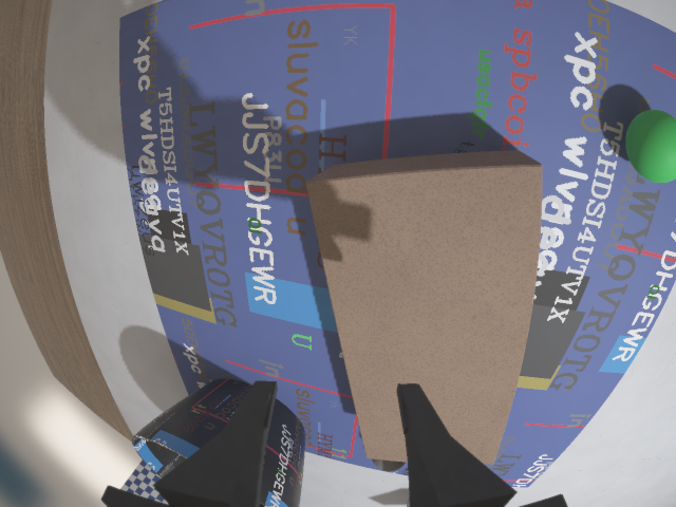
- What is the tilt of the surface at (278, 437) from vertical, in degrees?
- About 16°.
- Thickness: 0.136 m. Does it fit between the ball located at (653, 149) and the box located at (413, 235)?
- No.
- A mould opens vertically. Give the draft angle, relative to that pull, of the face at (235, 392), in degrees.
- About 17°.
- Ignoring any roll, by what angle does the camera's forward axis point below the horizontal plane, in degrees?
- About 59°.
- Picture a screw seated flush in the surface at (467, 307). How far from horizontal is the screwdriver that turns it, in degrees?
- About 90°.
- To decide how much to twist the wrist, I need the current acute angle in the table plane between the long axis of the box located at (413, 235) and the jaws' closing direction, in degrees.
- About 79°.
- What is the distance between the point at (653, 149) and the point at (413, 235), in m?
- About 0.134 m.
